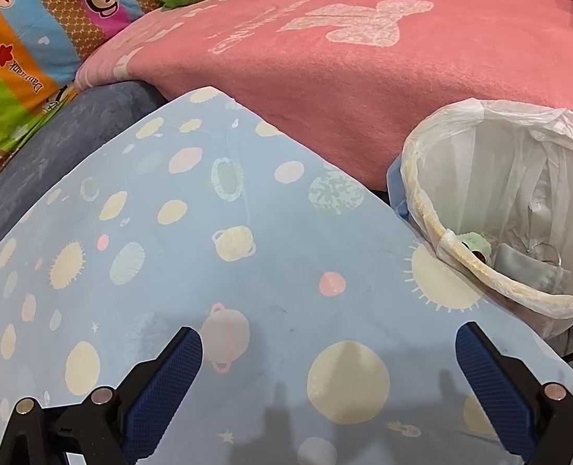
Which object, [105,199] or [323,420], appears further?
[105,199]

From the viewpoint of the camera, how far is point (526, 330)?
166 millimetres

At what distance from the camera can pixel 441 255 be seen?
209 millimetres

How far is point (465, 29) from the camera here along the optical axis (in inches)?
14.39

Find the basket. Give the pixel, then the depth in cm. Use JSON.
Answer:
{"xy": [560, 188], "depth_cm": 27.6}

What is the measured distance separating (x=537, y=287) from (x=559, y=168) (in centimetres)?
14.8

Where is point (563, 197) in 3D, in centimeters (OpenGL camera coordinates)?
(32.7, 4.3, -27.5)

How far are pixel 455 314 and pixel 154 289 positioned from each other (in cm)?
24.1

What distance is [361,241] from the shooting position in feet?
0.794

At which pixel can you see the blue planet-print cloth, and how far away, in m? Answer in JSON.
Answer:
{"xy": [169, 234], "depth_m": 0.298}

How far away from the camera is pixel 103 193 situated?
0.378 meters

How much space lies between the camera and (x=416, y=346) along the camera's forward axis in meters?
0.184

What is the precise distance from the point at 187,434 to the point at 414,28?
557mm

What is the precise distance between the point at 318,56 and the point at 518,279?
1.223 feet

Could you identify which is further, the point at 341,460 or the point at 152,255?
the point at 152,255

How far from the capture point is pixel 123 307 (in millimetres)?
261

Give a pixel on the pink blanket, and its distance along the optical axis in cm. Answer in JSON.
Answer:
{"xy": [378, 78], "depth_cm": 35.9}

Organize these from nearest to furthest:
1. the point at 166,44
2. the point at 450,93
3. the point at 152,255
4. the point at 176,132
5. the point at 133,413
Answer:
the point at 133,413 → the point at 152,255 → the point at 450,93 → the point at 176,132 → the point at 166,44

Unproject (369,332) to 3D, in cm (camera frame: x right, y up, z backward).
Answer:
(5.3, -6.6, -19.9)

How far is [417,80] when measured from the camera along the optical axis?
1.082 ft
